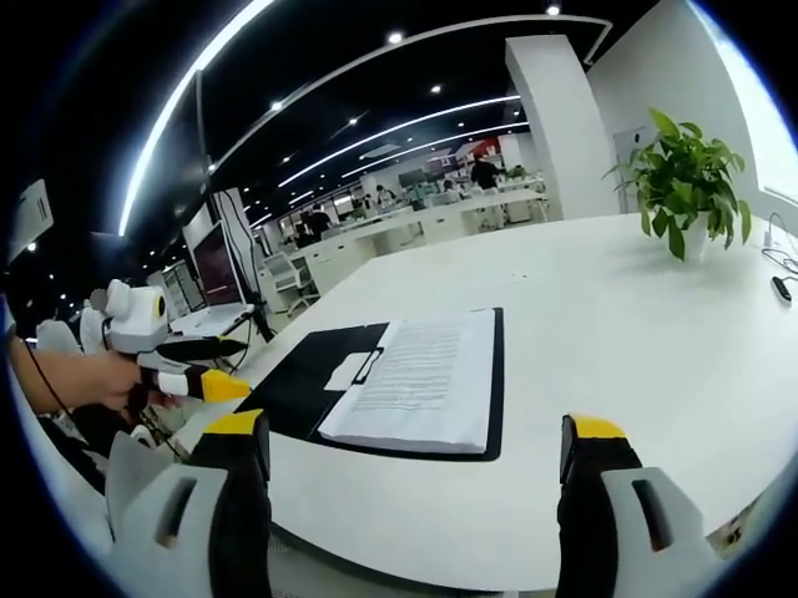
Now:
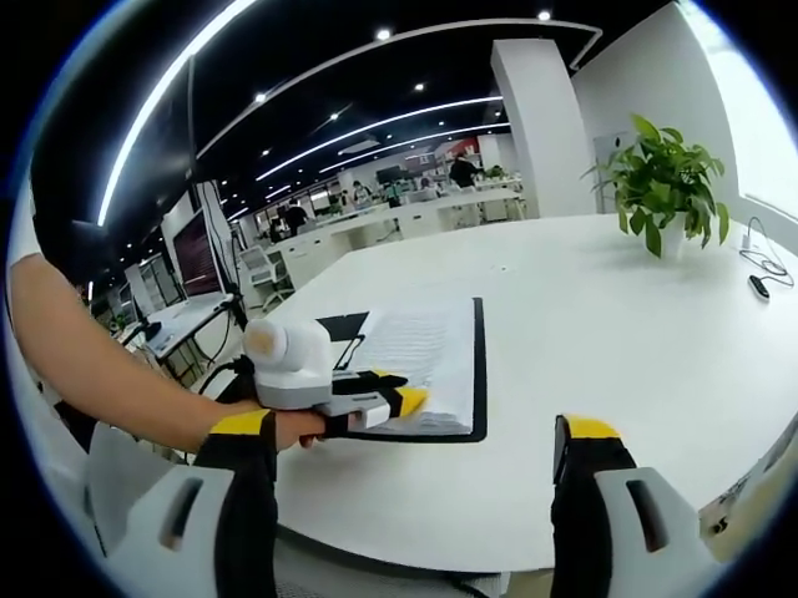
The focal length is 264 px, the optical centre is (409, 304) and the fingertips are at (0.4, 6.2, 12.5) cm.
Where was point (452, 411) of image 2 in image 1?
[466, 428]
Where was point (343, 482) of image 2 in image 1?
[354, 496]
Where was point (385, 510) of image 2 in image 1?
[394, 524]
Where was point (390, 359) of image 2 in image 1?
[407, 372]
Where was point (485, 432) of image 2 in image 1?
[499, 452]
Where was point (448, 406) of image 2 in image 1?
[461, 422]
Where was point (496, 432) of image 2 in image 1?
[510, 450]
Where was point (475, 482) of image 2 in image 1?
[485, 501]
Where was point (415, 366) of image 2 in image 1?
[430, 378]
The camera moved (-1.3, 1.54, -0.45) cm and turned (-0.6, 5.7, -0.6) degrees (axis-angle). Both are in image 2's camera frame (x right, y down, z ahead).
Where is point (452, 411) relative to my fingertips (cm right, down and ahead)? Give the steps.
Match in image 1: (466, 428)
Lens distortion: too large to triangulate
Depth by eye ≈ 26.4 cm
Right of the camera ≈ 4.7 cm
Down from the camera ≈ 11.5 cm
From the fingertips = (right, down, depth) - fingertips = (4.7, 11.5, 26.4) - (0.4, 6.2, 12.5) = (4.3, 5.3, 13.9) cm
Between the fingers? no
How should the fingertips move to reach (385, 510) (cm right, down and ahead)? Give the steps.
Match in image 1: (394, 524)
Lens distortion: significant, but it mostly cancels in the depth
Corrected for the turn = (394, 524) rotated by (0.6, -5.7, 0.6) degrees = (365, 521)
Parallax in x = 365 - 385 = -20 px
Pixels from centre = 365 - 409 = -44 px
Depth = (focal length * move right - pixels from centre * move ahead) / parallax = (264 * (-1.3) - (-44) * (-0.45)) / (-20) = (-343.2 - 19.8) / (-20) = -363 / (-20) = 18.1 cm
Right of the camera ≈ -2.1 cm
Down from the camera ≈ 18.3 cm
From the fingertips = (right, down, depth) - fingertips = (-2.1, 18.3, 18.1) - (0.4, 6.2, 12.5) = (-2.5, 12.1, 5.6) cm
Between the fingers? no
